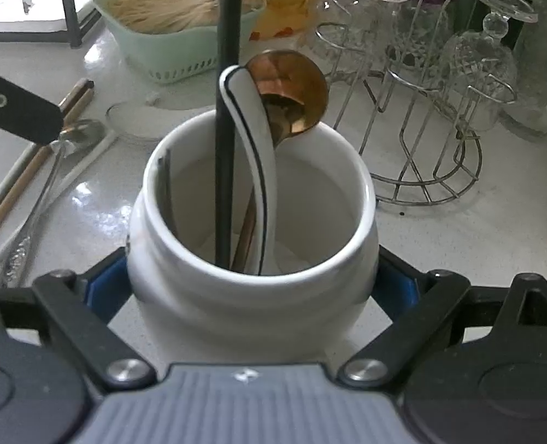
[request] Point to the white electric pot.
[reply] This image doesn't seem to have a white electric pot in it.
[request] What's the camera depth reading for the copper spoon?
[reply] 11.0 cm
